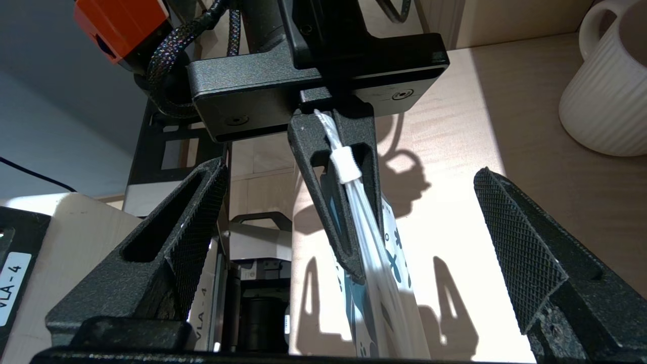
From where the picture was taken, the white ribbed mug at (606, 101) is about 26 centimetres away.
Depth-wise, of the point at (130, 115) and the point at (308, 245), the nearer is the point at (308, 245).
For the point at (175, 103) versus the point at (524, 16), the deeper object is the point at (175, 103).
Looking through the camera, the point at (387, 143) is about 34 centimetres away.
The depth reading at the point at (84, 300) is 6 centimetres.
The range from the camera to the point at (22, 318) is 19 centimetres.
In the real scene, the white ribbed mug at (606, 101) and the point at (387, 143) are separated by 18 centimetres, point to point.
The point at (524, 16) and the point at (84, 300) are 42 centimetres apart.
